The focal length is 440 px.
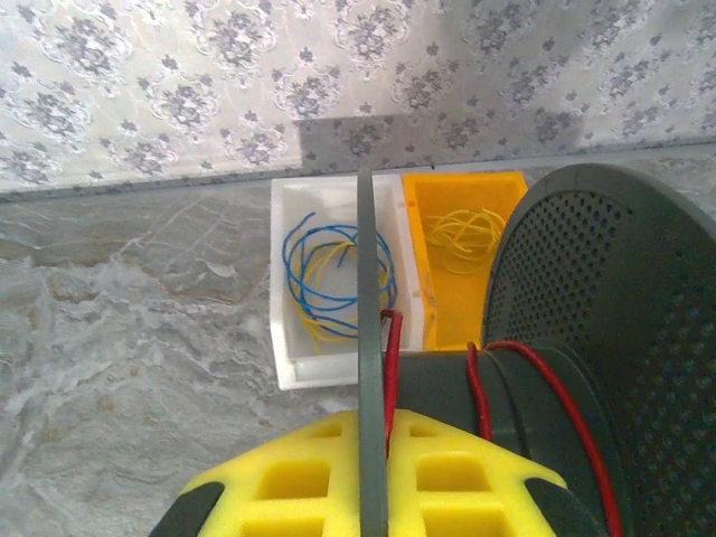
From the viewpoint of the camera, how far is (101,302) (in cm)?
41.9

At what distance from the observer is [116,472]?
0.354 m

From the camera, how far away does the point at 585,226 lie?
123 mm

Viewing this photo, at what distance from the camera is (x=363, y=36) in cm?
38.0

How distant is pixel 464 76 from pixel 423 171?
0.129m

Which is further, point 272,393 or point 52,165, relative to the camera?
point 52,165

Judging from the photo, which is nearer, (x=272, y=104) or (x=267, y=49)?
(x=267, y=49)

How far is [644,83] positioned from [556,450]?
526 mm

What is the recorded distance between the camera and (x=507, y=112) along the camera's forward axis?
49.0 cm

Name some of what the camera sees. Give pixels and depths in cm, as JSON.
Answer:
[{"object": "black spool", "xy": [605, 312], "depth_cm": 11.4}]

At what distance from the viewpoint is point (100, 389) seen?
38.2 centimetres

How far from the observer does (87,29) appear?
0.336 metres

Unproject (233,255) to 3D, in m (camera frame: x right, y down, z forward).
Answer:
(-0.134, -0.014, 0.453)

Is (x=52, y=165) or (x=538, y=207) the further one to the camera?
(x=52, y=165)

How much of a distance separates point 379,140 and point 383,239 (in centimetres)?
13.6

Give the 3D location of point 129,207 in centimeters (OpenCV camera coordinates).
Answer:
(-25.3, -6.7, 47.0)

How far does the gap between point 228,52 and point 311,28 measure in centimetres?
7.4

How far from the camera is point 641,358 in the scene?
0.332ft
